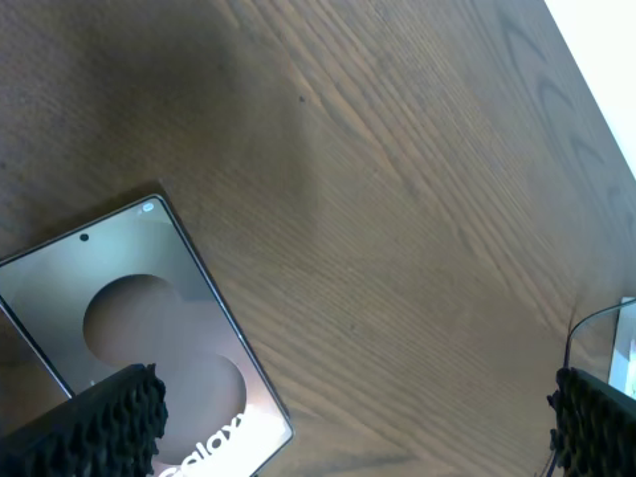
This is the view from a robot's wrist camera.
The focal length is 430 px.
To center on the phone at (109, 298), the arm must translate left.
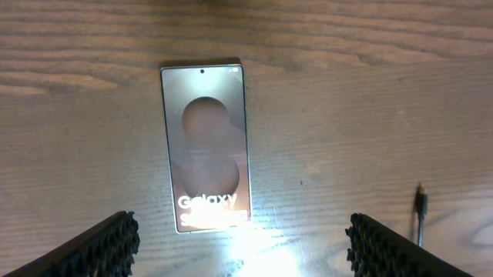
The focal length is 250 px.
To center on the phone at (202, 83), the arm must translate left.
